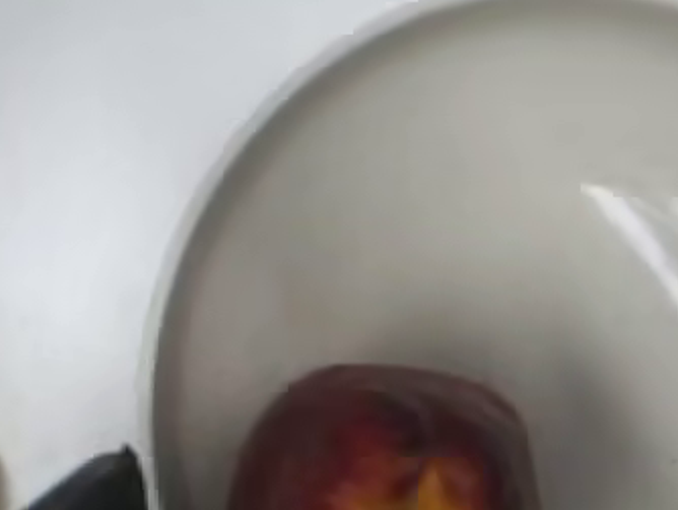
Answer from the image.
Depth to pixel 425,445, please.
19.5cm
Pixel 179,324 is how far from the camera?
23.9cm
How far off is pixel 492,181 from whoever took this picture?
26.8cm
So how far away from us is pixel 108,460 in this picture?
11.7cm
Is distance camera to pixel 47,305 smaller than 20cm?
No
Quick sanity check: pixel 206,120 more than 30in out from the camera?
No
